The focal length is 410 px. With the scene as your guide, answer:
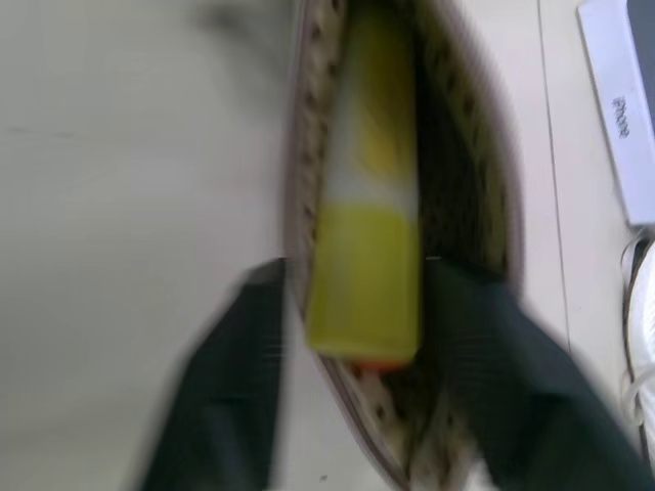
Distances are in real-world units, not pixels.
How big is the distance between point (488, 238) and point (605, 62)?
277 millimetres

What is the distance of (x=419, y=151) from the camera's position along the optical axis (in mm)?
118

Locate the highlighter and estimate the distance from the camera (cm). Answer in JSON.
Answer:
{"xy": [364, 225], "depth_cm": 10.1}

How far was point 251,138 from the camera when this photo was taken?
143 millimetres

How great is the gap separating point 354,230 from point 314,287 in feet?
0.057

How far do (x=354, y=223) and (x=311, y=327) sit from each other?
0.091 ft

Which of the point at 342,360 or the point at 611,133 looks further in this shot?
the point at 611,133

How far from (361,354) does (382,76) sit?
0.076 metres

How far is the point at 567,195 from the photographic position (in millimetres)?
279

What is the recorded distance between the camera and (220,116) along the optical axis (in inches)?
5.41

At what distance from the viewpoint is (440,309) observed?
0.094m

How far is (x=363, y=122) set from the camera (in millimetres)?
109

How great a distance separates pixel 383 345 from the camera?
0.308 feet

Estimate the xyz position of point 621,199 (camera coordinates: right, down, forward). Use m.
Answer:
(0.244, -0.037, 0.328)

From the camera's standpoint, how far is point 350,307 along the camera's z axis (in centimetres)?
9.6

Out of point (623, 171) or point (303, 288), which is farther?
point (623, 171)

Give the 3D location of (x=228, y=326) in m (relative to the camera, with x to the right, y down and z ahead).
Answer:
(-0.017, 0.015, 0.074)
